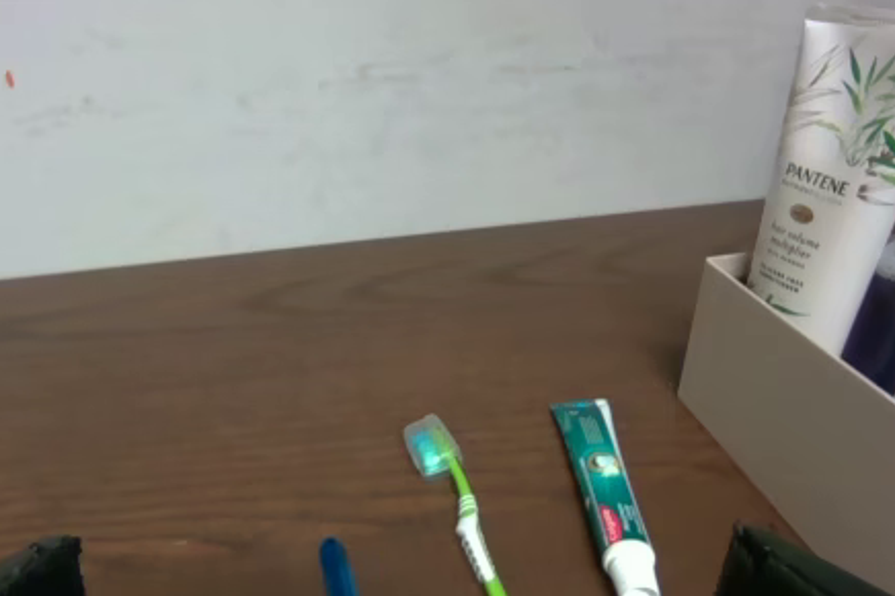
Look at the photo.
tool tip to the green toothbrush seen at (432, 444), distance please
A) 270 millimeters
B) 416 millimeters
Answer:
A
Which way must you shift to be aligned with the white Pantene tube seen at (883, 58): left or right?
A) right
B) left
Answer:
A
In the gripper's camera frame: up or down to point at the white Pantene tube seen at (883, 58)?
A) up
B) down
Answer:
A
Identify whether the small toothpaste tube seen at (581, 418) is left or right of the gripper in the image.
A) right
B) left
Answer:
A
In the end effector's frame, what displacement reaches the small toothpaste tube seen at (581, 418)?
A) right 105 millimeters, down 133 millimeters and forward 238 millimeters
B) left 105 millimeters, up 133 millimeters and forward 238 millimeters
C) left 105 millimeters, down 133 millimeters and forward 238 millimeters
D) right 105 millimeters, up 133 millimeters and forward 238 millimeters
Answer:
A
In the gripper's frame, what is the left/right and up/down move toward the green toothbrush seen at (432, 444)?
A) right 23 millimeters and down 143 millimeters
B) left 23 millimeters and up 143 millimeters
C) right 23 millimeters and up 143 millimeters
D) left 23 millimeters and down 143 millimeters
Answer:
A
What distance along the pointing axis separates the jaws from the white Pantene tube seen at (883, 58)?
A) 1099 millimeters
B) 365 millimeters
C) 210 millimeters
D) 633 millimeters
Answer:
C
